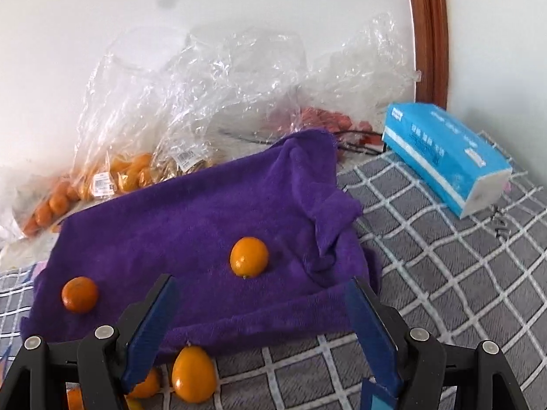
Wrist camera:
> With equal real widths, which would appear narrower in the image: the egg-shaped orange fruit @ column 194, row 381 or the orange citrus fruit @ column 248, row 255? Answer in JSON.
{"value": "the orange citrus fruit"}
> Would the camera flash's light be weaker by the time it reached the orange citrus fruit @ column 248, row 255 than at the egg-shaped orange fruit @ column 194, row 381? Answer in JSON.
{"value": "yes"}
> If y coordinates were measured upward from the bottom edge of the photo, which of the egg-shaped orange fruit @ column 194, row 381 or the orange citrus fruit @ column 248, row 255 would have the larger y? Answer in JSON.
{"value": "the orange citrus fruit"}
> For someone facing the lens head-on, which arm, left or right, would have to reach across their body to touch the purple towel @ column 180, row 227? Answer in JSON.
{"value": "left"}
